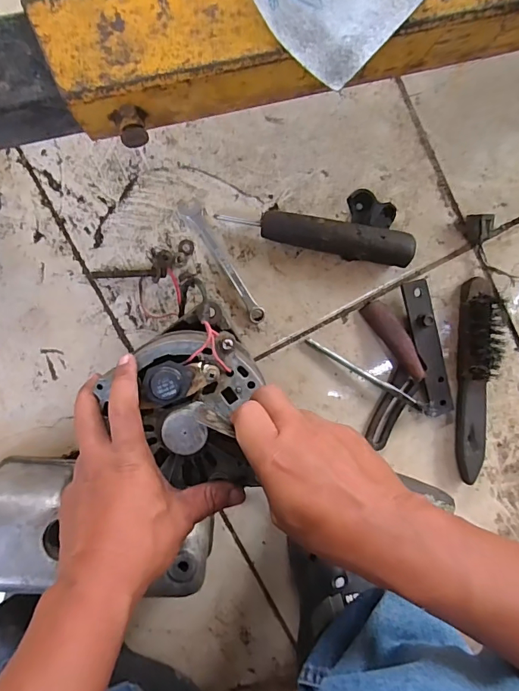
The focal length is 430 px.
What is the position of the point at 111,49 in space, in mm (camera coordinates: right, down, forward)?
(-102, -204, 297)

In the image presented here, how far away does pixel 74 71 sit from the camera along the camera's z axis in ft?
0.973

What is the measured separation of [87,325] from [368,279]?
1.051 feet

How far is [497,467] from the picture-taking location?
527mm

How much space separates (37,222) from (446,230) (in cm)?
45.7

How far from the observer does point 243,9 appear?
0.990 feet

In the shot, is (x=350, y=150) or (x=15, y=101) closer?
(x=15, y=101)

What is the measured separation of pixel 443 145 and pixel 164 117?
0.317 meters

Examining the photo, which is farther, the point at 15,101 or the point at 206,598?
the point at 206,598

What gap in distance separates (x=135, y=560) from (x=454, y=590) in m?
0.181

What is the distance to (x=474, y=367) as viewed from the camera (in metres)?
0.482

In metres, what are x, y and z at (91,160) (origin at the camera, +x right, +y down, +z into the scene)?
(-0.179, -0.197, 0.461)

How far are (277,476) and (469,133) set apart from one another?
449 mm

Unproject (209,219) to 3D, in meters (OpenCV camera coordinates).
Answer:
(-0.054, -0.139, 0.474)

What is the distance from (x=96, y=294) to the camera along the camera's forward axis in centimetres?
47.5

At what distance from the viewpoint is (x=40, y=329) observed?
1.547ft

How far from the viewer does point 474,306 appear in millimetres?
472

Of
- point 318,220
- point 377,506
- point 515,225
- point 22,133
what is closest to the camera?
point 377,506

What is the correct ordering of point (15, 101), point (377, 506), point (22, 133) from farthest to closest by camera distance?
point (22, 133) → point (15, 101) → point (377, 506)

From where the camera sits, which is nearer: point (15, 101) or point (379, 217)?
point (15, 101)

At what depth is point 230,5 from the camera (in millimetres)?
300

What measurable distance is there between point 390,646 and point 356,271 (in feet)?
1.177

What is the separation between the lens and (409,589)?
236 millimetres
